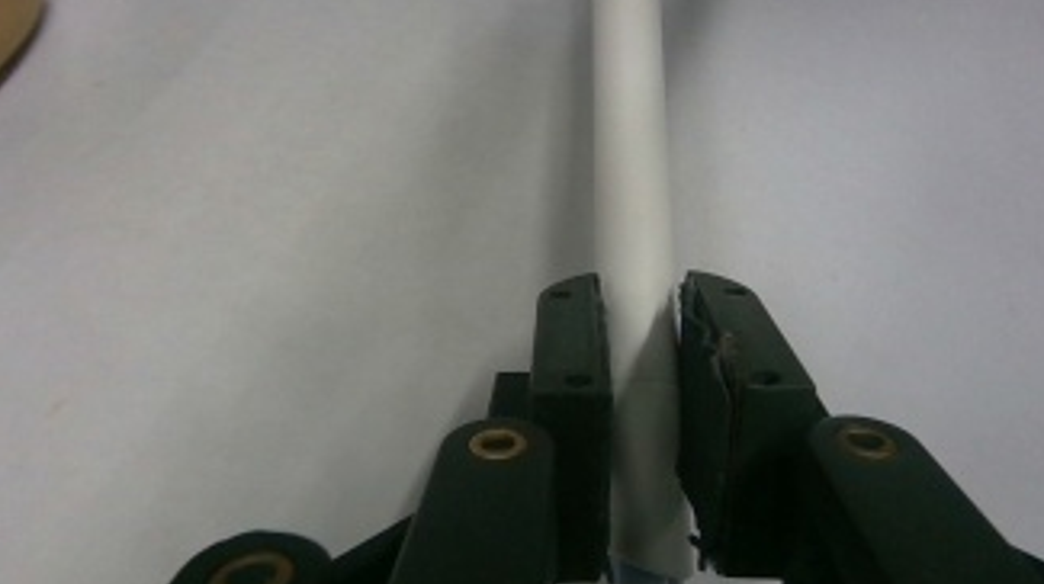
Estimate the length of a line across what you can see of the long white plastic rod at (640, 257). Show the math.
True span: about 1.0 cm
Opposite edges: (597, 260), (674, 255)
Span in pixels = sqrt((674 - 597)^2 + (260 - 255)^2) = 77 px
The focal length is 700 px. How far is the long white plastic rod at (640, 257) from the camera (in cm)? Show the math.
Distance = focal length * true span / span in pixels = 700 * 1.0 / 77 = 9.1 cm
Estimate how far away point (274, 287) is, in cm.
13.5
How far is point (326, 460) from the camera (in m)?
0.12
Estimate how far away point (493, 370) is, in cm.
12.9
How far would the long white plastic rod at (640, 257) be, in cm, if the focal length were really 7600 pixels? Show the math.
Distance = focal length * true span / span in pixels = 7600 * 1.0 / 77 = 98.7 cm
